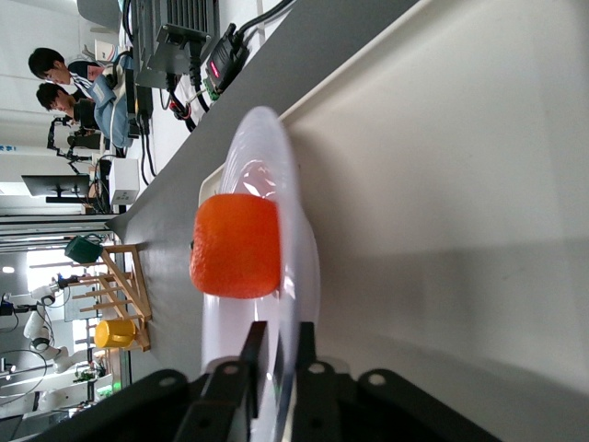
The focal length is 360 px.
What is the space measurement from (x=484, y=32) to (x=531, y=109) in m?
0.04

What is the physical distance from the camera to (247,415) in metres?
0.11

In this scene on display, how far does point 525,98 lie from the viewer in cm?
11.9

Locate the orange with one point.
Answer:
(235, 245)

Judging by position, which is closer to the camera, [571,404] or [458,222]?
[571,404]

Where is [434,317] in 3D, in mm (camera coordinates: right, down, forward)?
(58, 40, 151)

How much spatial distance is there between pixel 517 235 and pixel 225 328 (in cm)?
23.1

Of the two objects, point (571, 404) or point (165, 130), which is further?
point (165, 130)

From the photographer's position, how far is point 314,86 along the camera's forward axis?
0.23 meters

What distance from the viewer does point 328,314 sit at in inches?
8.48

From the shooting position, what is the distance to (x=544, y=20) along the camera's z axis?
0.11m

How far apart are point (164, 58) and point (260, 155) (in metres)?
0.32

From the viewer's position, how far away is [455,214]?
0.14 metres

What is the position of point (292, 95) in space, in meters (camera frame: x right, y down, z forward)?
(-0.004, -0.089, 0.249)

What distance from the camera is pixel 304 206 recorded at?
23.6 cm

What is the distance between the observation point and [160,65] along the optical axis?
47.9cm

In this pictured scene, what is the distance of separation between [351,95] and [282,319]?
0.407 ft

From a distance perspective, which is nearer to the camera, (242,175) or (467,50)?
(467,50)
